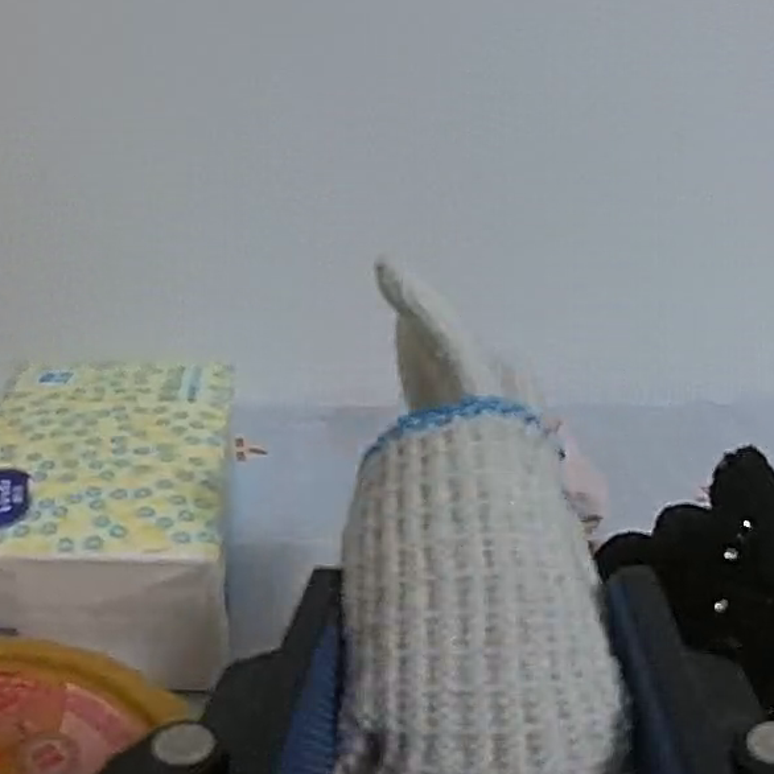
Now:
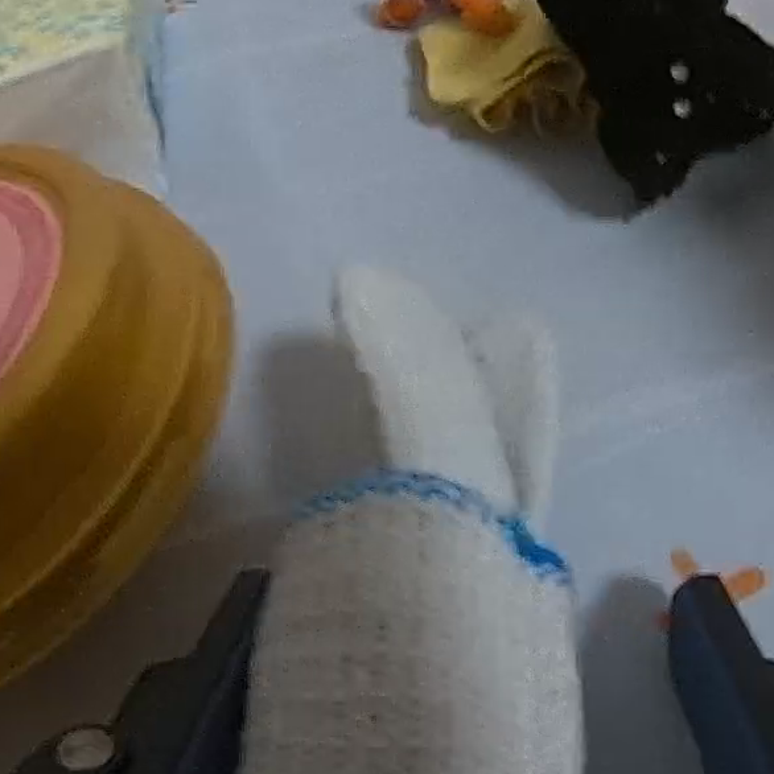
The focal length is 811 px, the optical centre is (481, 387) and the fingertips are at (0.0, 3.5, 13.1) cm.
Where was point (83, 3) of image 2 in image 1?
[182, 492]
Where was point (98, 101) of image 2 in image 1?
[188, 601]
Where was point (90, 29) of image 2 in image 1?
[188, 533]
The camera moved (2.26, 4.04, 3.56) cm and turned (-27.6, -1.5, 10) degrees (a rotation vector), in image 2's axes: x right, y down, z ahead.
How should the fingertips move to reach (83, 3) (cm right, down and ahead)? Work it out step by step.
In image 1: (182, 492)
Lens distortion: too large to triangulate
Depth by eye: about 17.9 cm
Right of the camera: about -10.6 cm
Down from the camera: about -10.2 cm
From the fingertips = (right, down, depth) - fingertips = (-10.6, -10.2, 17.9) - (0.0, 3.5, 13.1) = (-10.6, -13.7, 4.8) cm
If I closed now, would that point be between the fingertips? no
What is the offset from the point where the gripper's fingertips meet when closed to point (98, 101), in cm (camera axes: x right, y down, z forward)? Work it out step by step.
In image 1: (188, 601)
Lens distortion: too large to triangulate
Depth by eye: about 17.5 cm
Right of the camera: about -9.4 cm
Down from the camera: about -7.1 cm
From the fingertips = (right, down, depth) - fingertips = (-9.4, -7.1, 17.5) - (0.0, 3.5, 13.1) = (-9.4, -10.6, 4.4) cm
If I closed now, would that point be between the fingertips? no
